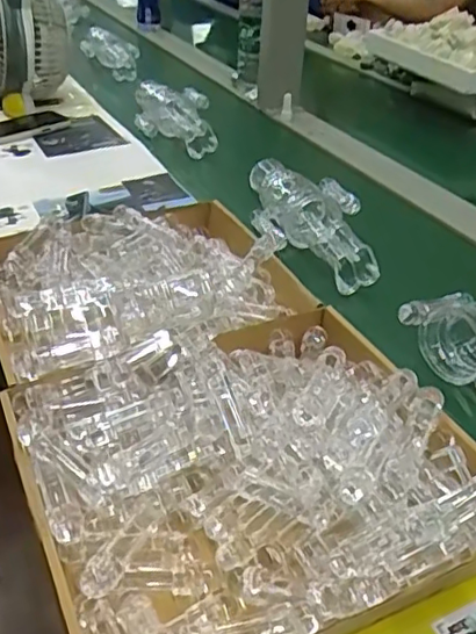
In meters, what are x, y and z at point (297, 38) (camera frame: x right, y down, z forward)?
(0.120, -0.558, 1.335)

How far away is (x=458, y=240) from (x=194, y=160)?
1.649 feet

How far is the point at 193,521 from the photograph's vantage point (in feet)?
1.598

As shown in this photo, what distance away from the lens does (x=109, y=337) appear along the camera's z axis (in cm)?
57.7

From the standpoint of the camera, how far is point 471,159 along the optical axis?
146.3cm

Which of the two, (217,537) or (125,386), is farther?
(125,386)

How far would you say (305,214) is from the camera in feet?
2.823

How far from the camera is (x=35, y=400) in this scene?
0.522m

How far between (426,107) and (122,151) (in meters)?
0.733

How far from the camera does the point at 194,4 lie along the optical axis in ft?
8.454

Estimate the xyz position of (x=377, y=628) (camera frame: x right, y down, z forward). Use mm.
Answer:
(92, 205, 438)

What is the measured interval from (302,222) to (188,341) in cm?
36.8

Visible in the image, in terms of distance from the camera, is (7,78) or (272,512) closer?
(272,512)

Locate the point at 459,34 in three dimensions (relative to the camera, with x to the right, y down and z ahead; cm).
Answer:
(45.4, -58.1, 137.5)

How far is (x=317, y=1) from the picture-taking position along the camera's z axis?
208.6 centimetres

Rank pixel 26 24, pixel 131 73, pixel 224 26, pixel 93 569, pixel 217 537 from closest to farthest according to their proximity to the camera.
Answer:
pixel 93 569 < pixel 217 537 < pixel 26 24 < pixel 131 73 < pixel 224 26

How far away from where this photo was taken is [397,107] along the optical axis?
1560 millimetres

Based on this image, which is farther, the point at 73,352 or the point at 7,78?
the point at 7,78

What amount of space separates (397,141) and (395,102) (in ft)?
0.323

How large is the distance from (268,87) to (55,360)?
961mm

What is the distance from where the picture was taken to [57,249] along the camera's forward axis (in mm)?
735

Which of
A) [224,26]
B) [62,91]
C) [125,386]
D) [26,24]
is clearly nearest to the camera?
[125,386]

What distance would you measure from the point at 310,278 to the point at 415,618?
20.03 inches
